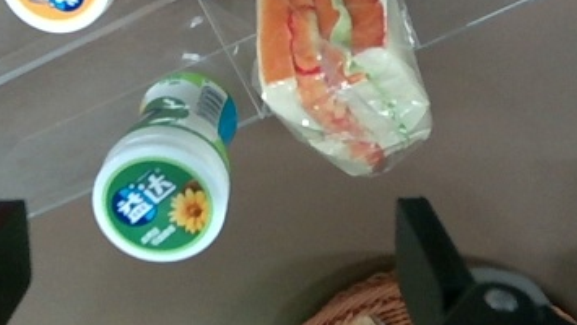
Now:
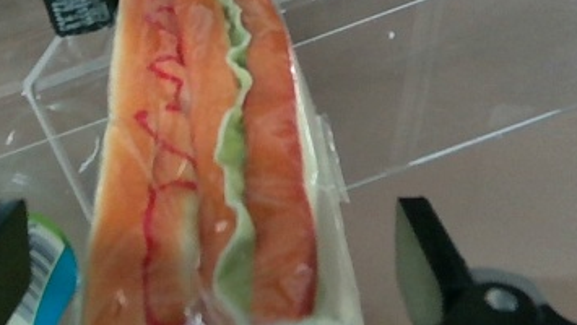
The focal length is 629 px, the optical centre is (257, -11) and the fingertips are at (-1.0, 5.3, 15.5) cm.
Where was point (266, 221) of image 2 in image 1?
[357, 12]
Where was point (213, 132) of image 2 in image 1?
out of view
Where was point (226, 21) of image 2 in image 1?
out of view
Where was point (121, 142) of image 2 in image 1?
out of view
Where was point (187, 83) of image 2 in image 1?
out of view
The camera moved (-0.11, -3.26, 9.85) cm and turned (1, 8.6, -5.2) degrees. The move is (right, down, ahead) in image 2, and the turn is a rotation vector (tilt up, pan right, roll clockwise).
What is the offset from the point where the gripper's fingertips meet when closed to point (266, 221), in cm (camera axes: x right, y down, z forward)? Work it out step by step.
Same point in image 1: (357, 12)
Lens distortion: small
Corrected for the turn = (357, 12) rotated by (-1, -8.6, 5.2) degrees = (259, 27)
Disparity in y = 27 - 221 = -194 px
Pixels from centre = 27 - (-11) = 38 px
Depth = (focal length × move down - pixels from centre × move ahead) / disparity = (629 × (-3.26) - 38 × 9.85) / (-194) = (-2050.54 - 374.3) / (-194) = -2424.84 / (-194) = 12.5 cm
Right of the camera = (x - centre x) × depth / focal length = (266 - 257) × 12.5 / 629 = 0.2 cm
Down from the camera = (y - centre y) × depth / focal length = (221 - (-11)) × 12.5 / 629 = 4.6 cm
Offset = (right, down, depth) - fingertips = (0.2, 4.6, 12.5) - (-1.0, 5.3, 15.5) = (1.2, -0.7, -3.0) cm
Between the fingers? maybe
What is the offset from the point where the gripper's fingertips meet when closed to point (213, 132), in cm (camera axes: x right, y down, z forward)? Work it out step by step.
Same point in image 1: out of view, so can't triangulate
Estimated depth ≈ 14.5 cm
Right of the camera = (x - centre x) × depth / focal length = (213 - 257) × 14.5 / 629 = -1.0 cm
Down from the camera = (y - centre y) × depth / focal length = (132 - (-11)) × 14.5 / 629 = 3.3 cm
Offset = (right, down, depth) - fingertips = (-1.0, 3.3, 14.5) - (-1.0, 5.3, 15.5) = (0.0, -2.0, -1.0) cm
Between the fingers? no
